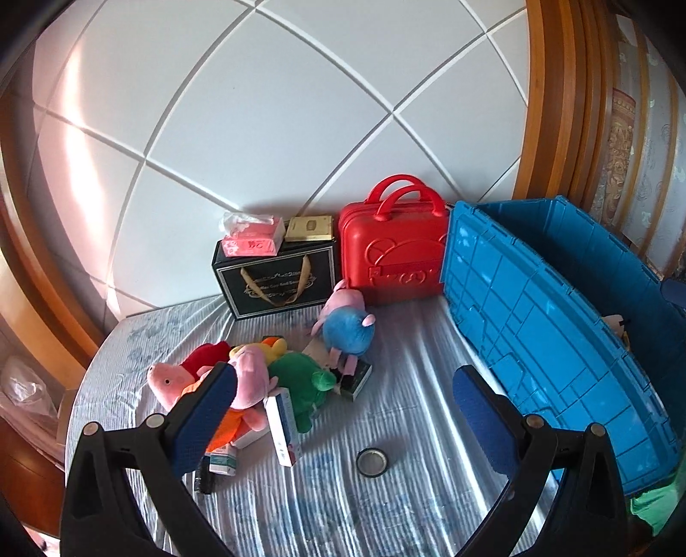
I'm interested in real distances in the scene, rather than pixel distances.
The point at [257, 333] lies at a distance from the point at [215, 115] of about five hundred eighteen millimetres.
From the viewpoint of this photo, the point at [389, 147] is five hundred eighty-one millimetres away.
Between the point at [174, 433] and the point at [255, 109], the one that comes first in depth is the point at [174, 433].
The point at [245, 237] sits four hundred ninety-six millimetres from the camera.
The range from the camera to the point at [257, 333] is six hundred twelve millimetres.
